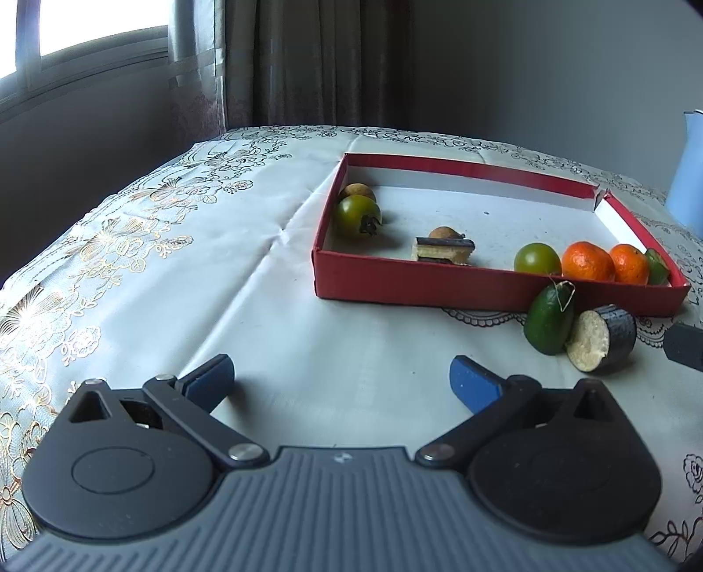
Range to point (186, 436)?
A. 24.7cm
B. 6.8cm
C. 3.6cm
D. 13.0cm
B
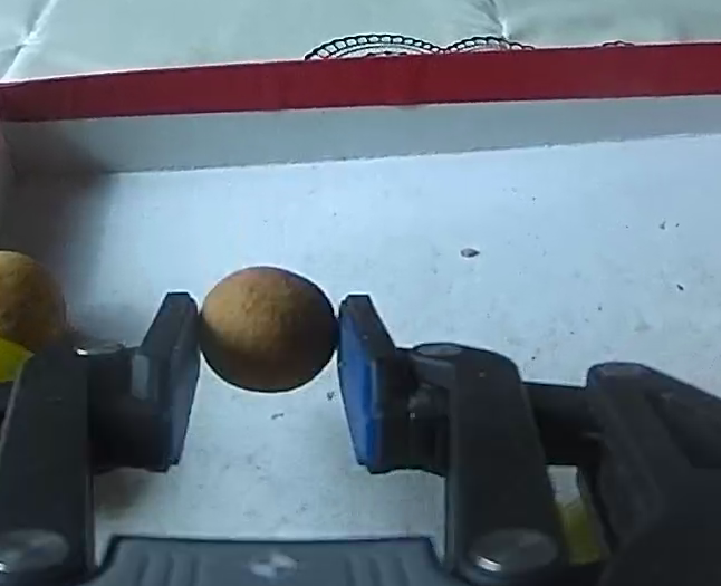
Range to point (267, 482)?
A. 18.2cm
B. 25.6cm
A
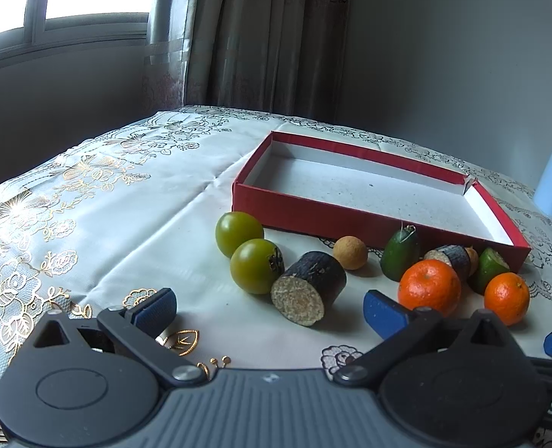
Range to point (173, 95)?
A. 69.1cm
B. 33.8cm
A
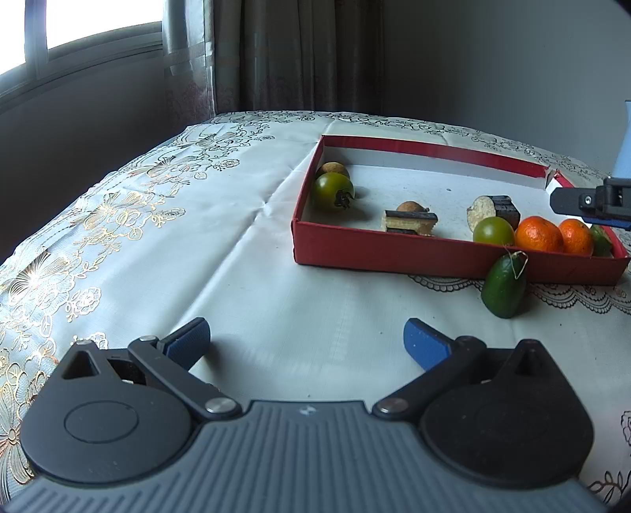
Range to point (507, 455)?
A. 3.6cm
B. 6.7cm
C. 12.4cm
A
